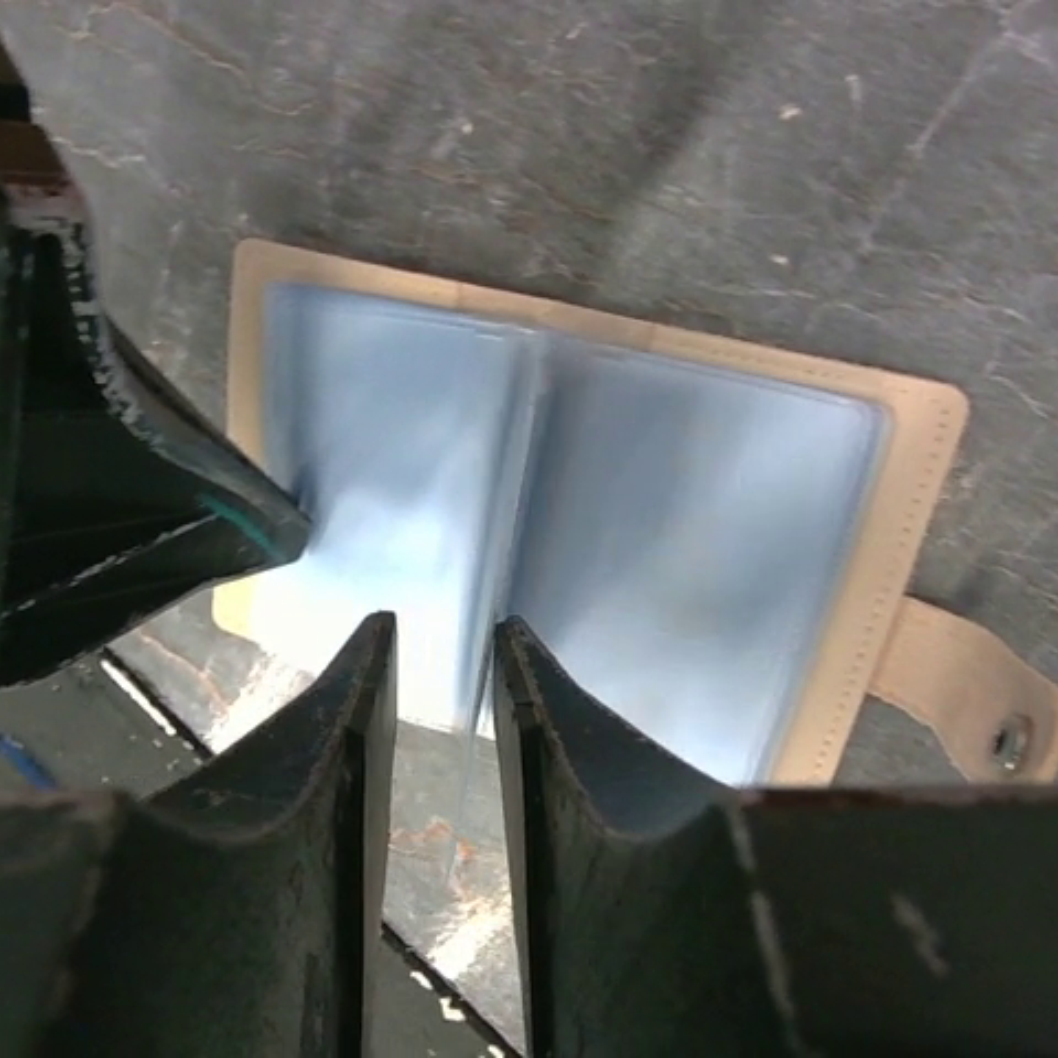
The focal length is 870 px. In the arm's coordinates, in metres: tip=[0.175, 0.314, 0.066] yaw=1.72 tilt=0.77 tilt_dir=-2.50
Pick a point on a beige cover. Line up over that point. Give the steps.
Beige cover: at (891, 649)
Going straight down, the gripper lands at: (534, 565)
Error right in the image ≈ 0.073 m
Error up in the image ≈ -0.011 m
Image right, in the arm's axes = (cos(yaw), sin(yaw)) = (cos(1.72), sin(1.72)) = (-0.149, 0.989)
Image up, in the arm's axes = (-sin(yaw), cos(yaw)) = (-0.989, -0.149)
Move = error right · image right + error up · image up = 0.073 · (-0.149, 0.989) + (-0.011) · (-0.989, -0.149) = (0.000, 0.074) m
Target = tip + move = (0.175, 0.314) + (0.000, 0.074) = (0.175, 0.388) m
Length of the move = √(0.000² + 0.074²) = 0.074 m
Lined up before moving (within 0.02 m)? 0.074 ≥ 0.02, so no
